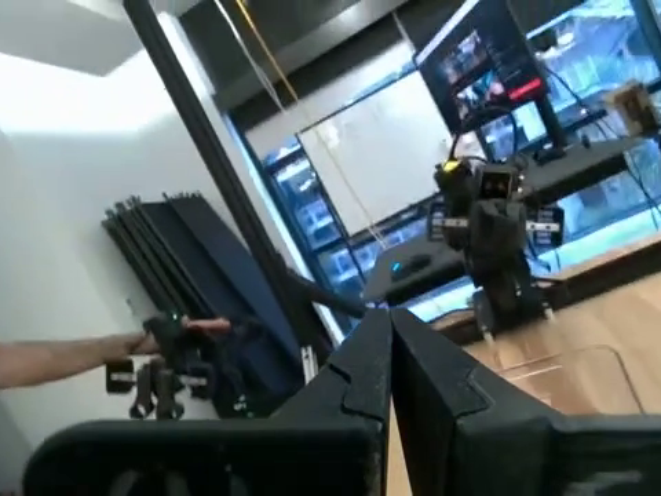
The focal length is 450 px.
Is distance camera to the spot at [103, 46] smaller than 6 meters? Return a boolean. true
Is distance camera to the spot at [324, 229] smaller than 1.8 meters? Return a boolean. false
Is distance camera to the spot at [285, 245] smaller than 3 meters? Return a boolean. false
